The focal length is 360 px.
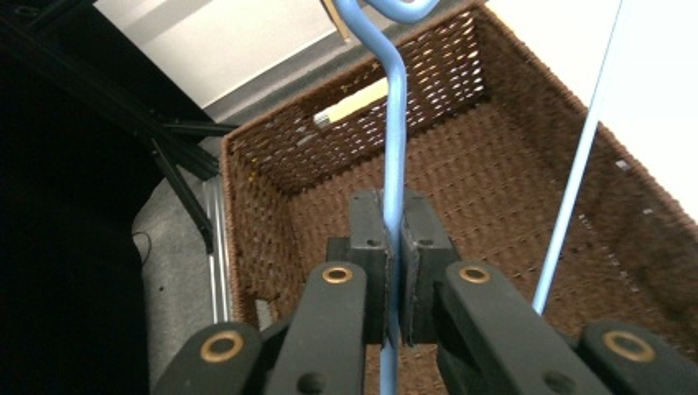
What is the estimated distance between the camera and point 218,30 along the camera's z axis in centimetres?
126.5

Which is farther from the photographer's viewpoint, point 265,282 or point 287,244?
point 287,244

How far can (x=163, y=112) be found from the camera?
121.1cm

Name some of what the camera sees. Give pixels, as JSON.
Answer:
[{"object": "hanger", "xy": [394, 124]}]

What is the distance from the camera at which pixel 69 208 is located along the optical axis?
43.96 inches

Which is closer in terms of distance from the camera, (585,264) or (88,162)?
(585,264)

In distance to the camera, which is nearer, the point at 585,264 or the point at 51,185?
the point at 585,264

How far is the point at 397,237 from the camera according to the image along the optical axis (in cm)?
9.1

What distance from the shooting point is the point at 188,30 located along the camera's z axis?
1233 millimetres

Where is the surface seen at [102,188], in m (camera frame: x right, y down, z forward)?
(-0.833, -0.031, 1.197)

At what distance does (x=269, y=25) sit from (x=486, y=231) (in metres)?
1.263

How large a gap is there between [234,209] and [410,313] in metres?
0.246

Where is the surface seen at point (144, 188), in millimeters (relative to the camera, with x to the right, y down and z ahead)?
(-765, -35, 1324)

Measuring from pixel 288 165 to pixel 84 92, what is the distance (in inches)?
37.50

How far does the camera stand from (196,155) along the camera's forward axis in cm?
133.9

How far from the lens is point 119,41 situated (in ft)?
3.285

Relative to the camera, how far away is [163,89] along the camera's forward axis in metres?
1.152

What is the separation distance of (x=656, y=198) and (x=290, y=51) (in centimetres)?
141.5
